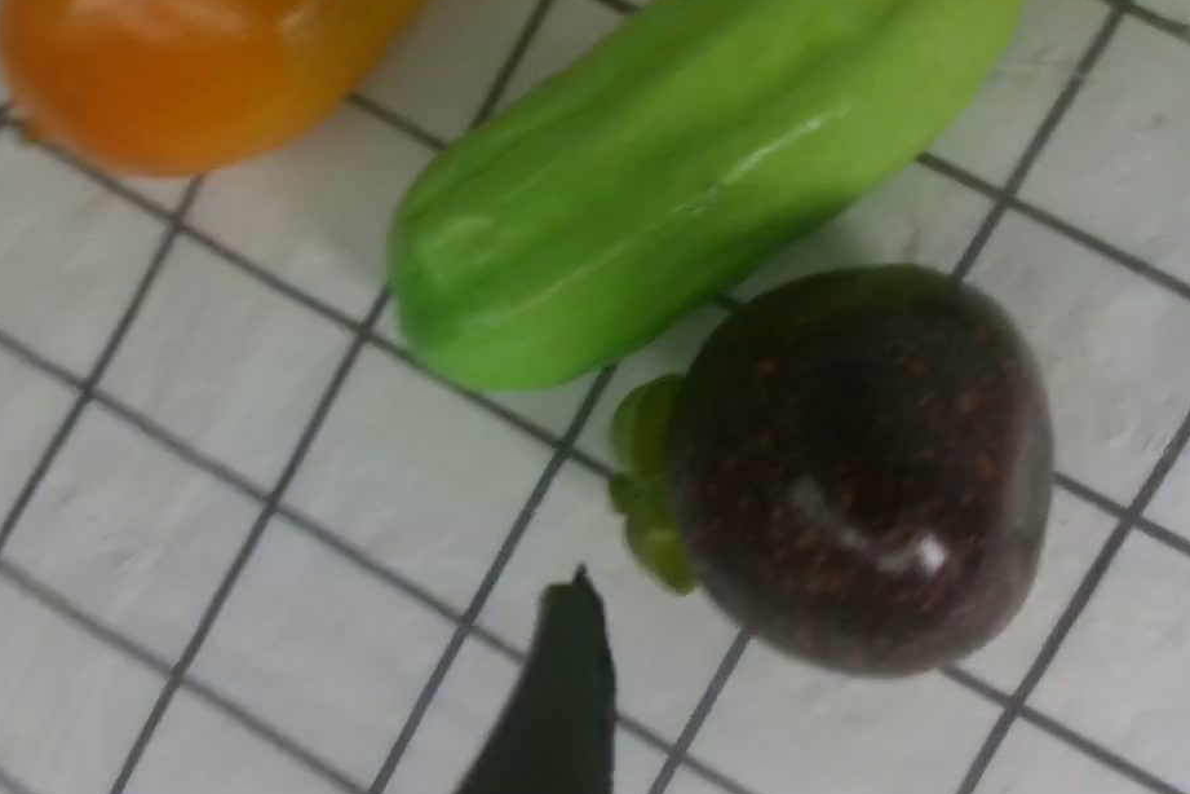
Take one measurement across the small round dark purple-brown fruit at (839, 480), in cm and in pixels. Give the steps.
Actual size: about 6.3 cm
Edges: (771, 646), (927, 270)
Size in pixels = sqrt((927 - 771)^2 + (646 - 270)^2) = 407 px
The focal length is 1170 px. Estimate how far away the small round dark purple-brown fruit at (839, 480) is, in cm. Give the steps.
Distance = focal length * actual size / size in pixels = 1170 * 6.3 / 407 = 18.1 cm
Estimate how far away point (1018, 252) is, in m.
0.223
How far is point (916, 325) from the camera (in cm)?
17.3
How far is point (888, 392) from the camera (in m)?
0.170
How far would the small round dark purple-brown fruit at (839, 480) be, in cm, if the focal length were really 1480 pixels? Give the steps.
Distance = focal length * actual size / size in pixels = 1480 * 6.3 / 407 = 22.9 cm
